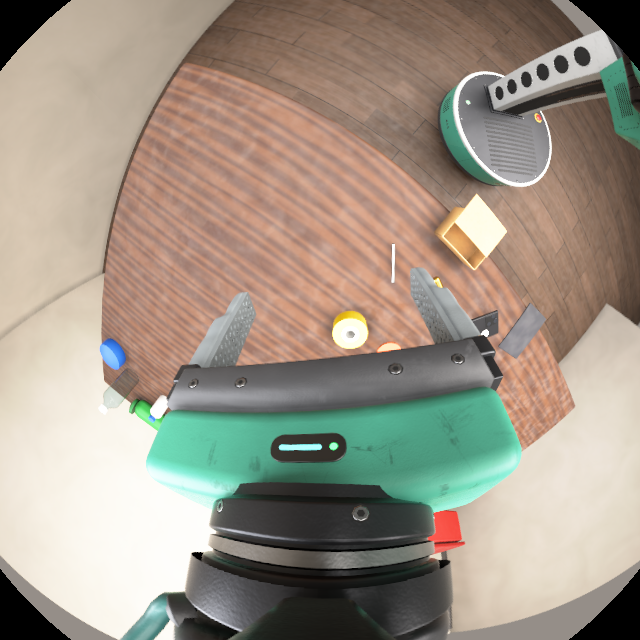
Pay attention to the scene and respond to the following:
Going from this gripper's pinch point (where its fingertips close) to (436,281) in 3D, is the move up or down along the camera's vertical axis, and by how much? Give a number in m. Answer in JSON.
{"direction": "up", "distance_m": 0.066}

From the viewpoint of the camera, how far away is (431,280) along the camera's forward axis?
13.3cm

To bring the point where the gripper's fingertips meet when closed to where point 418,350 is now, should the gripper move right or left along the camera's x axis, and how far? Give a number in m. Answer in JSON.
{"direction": "right", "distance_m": 0.026}

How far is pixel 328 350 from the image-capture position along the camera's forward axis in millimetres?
625

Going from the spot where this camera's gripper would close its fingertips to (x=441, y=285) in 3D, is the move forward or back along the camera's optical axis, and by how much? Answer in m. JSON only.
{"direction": "forward", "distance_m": 0.334}

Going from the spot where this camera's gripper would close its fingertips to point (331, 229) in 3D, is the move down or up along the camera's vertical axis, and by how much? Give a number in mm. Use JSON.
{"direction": "up", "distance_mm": 168}

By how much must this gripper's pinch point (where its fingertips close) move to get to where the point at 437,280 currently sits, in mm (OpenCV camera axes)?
(254, -68, 329)

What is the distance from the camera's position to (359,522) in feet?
0.110

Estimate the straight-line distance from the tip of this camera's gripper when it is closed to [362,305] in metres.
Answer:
0.404

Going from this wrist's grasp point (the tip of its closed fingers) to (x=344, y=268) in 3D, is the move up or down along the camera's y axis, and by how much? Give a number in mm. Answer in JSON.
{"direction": "up", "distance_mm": 92}

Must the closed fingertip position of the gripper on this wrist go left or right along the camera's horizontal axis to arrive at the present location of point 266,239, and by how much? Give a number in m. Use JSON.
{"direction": "left", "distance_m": 0.122}

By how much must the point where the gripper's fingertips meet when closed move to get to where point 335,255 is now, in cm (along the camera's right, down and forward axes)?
(2.7, -11.8, 34.4)

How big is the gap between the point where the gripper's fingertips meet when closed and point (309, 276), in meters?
0.381

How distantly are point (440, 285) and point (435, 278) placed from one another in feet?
0.066

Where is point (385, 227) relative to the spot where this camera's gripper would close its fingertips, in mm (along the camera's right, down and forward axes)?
(129, -172, 304)

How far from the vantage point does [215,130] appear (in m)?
0.385

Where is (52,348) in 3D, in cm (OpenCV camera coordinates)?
(-156.0, 16.6, 79.7)

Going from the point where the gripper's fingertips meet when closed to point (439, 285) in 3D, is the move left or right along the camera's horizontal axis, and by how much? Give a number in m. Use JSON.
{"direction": "right", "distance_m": 0.261}
